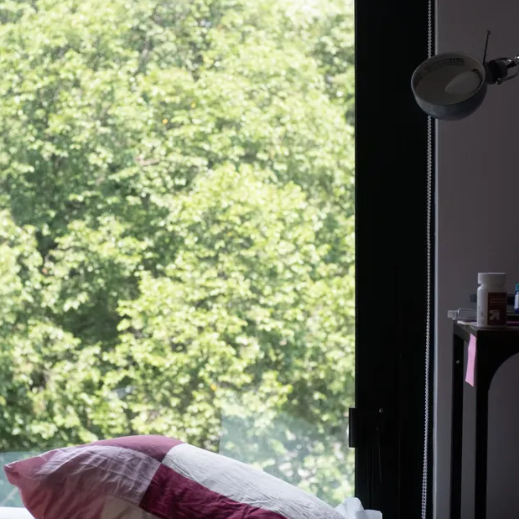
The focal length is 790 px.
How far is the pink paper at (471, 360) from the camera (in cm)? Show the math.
Edge pixels: (472, 334), (469, 384)
Physical size ~ 8.5 cm
Size in pixels = sqrt((472 - 469)**2 + (384 - 334)**2) = 50 px
Distance = focal length * physical size / size in pixels = 790 * 8.5 / 50 = 134.3 cm
